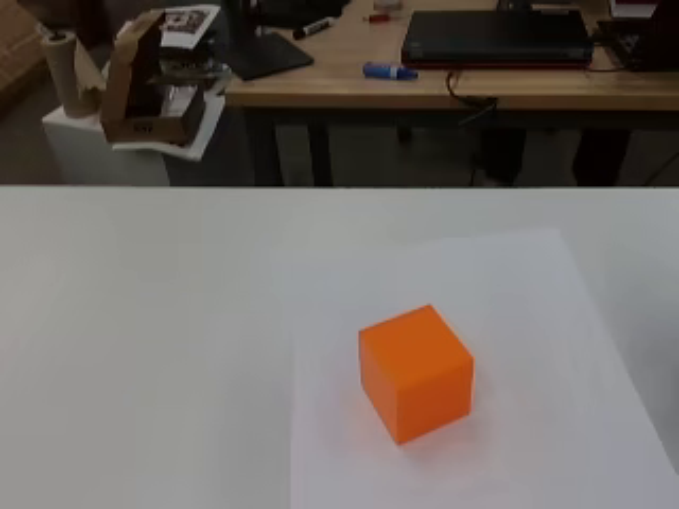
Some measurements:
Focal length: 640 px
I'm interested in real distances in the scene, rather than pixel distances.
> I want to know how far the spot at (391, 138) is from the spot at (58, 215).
1.869 metres
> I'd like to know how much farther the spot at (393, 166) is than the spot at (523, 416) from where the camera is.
2.003 metres
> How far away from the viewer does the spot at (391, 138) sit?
2.533 metres
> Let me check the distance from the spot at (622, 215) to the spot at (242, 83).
0.849 metres
